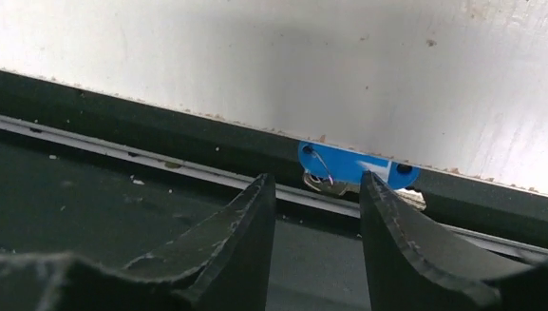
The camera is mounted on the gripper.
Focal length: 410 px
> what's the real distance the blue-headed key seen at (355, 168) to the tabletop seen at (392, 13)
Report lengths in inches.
About 2.2 inches.
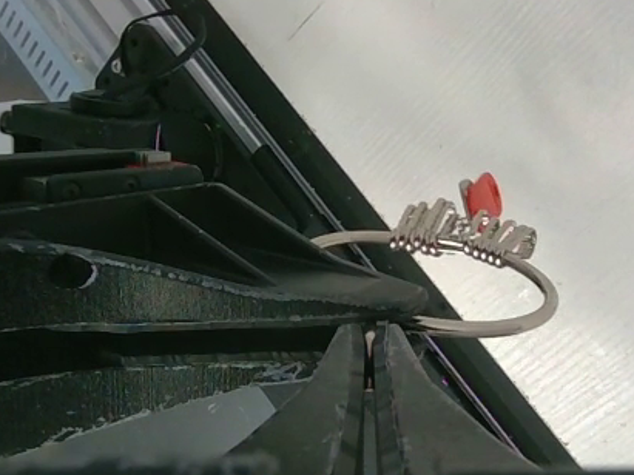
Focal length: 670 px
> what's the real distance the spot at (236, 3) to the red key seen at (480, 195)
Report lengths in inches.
About 8.3 inches.
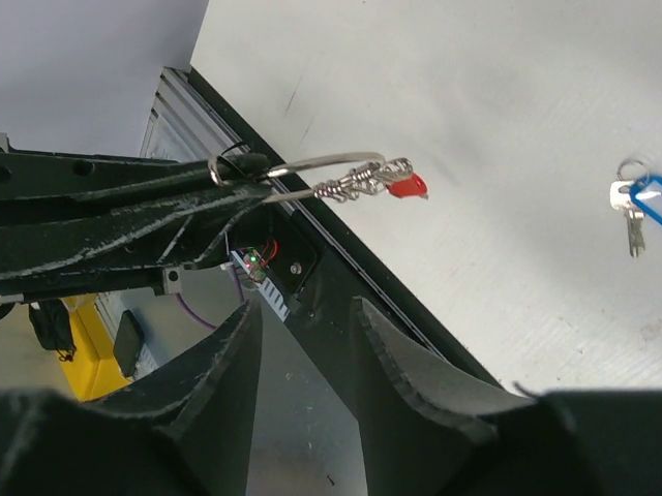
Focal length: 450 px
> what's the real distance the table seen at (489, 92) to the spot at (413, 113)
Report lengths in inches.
About 2.7 inches.
